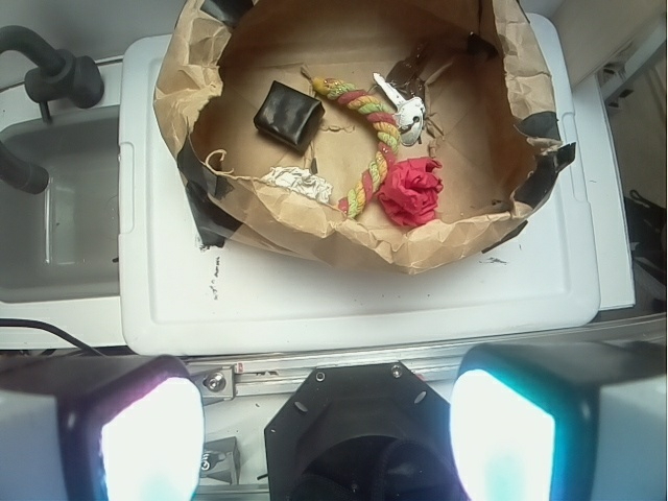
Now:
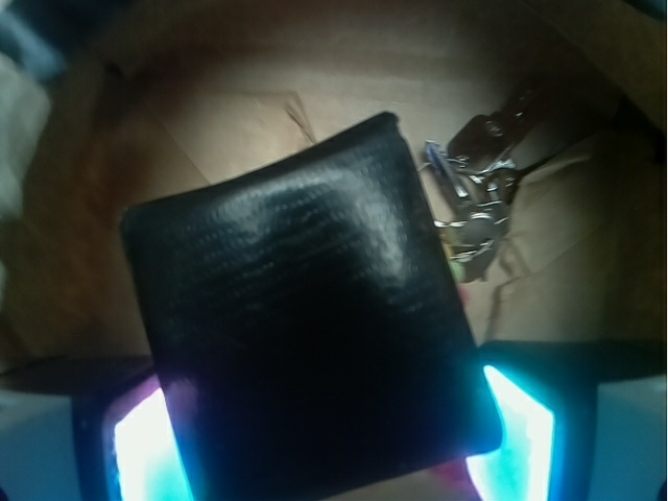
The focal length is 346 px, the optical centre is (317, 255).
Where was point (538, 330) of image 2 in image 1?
[456, 163]
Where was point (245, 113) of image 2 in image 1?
[278, 77]
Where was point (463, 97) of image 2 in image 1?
[389, 54]
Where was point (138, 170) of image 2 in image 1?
[222, 114]
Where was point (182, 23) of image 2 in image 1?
[241, 37]
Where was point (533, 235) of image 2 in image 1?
[440, 114]
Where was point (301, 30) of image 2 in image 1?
[302, 33]
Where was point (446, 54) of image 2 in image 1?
[375, 35]
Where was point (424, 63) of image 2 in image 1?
[365, 41]
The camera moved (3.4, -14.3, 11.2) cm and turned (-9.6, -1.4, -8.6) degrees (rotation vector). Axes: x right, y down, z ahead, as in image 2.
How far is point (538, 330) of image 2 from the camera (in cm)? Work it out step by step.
In image 1: (456, 163)
Lens distortion: too large to triangulate
Depth by eye ≈ 16.1 cm
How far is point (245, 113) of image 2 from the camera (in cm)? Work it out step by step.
In image 1: (278, 77)
Lens distortion: small
Corrected for the turn = (278, 77) rotated by (9.6, 1.4, 8.6) degrees = (317, -7)
Disparity in y = -7 - 113 = -120 px
Pixels from centre = -7 - 255 = -262 px
Depth = (focal length × move down - pixels from centre × move ahead) / disparity = (346 × (-14.3) - (-262) × 11.2) / (-120) = (-4947.8 - (-2934.4)) / (-120) = -2013.4 / (-120) = 16.8 cm
